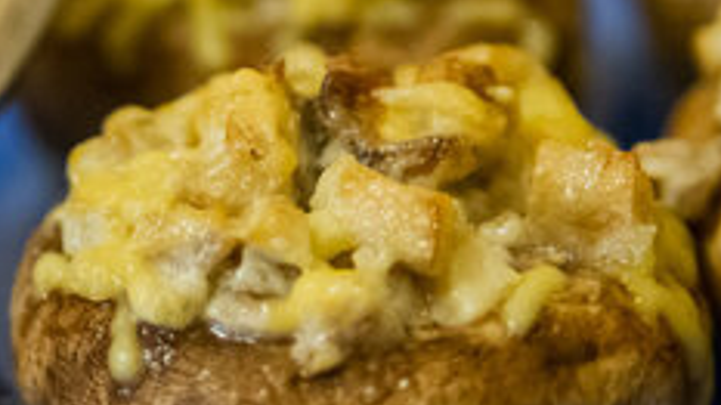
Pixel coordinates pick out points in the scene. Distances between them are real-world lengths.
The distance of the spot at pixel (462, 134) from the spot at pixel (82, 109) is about three inches.
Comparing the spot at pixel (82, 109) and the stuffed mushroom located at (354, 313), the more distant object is the spot at pixel (82, 109).
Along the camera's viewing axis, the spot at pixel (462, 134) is nine inches out.
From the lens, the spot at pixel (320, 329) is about eight inches away.
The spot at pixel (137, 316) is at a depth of nine inches.
